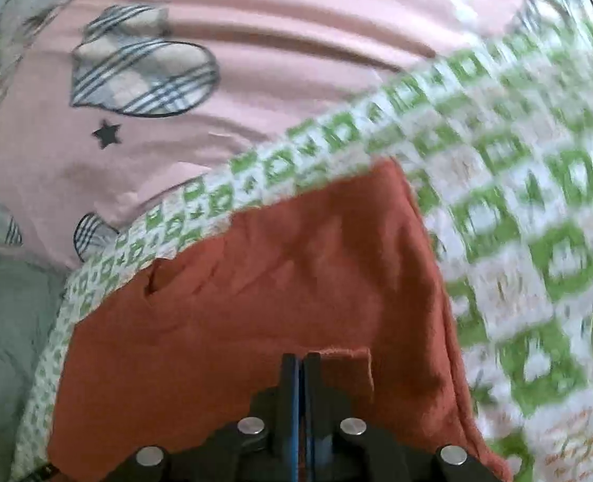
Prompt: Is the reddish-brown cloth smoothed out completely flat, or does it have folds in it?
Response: It has some folds and creases in it.

Prompt: Tell me the distance from the viewpoint to point (x=431, y=439). Give it in millimeters. A rough figure will do.
Response: 112 millimetres.

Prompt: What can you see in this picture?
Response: A black gripper reaches over a reddish-brown cloth lying on a green and white patterned fabric, with a pink fabric decorated with hearts and a star behind it.

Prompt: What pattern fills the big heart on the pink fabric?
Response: The heart is filled with a plaid pattern of dark lines on a pale background.

